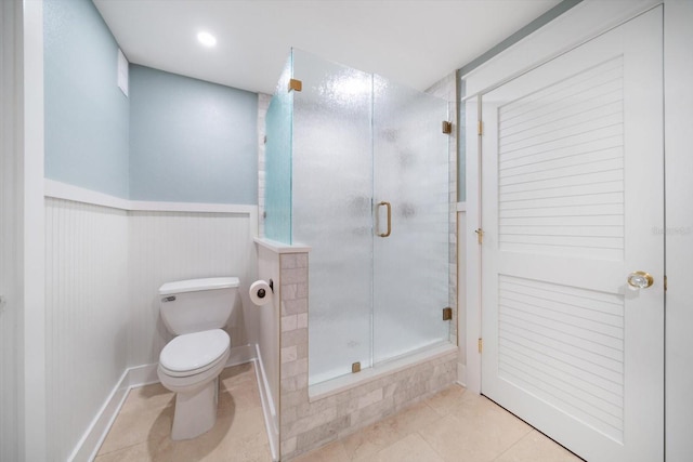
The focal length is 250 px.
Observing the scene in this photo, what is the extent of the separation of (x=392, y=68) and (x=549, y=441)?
2.55m

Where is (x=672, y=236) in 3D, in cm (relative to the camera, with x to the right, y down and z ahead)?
(130, 2, 101)

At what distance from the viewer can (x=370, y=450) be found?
1.30 metres

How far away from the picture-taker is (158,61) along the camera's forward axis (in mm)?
1824

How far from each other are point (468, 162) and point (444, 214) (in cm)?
40

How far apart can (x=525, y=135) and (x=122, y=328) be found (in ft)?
9.48

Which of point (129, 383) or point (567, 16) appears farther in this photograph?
point (129, 383)

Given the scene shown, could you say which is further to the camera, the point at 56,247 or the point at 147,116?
the point at 147,116

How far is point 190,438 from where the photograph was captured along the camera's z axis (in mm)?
1388

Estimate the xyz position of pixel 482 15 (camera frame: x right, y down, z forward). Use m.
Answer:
(0.76, -1.21, 1.42)

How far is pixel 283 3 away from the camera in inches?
53.5

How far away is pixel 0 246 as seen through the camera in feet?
2.73

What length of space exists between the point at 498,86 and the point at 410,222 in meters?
1.03

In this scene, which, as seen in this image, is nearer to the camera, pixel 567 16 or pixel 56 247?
pixel 56 247

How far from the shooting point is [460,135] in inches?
73.4

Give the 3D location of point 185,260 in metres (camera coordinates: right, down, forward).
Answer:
(-1.27, 0.23, 2.00)

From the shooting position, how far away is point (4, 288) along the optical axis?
0.84 meters

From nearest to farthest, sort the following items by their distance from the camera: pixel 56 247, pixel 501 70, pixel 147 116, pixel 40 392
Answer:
pixel 40 392
pixel 56 247
pixel 501 70
pixel 147 116

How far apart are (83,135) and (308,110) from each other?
3.69 ft

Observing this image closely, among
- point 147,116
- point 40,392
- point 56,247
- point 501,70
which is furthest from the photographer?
point 147,116

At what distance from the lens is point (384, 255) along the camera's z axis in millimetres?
1613

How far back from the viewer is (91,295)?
1.35 metres

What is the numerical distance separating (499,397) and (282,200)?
1.87 meters
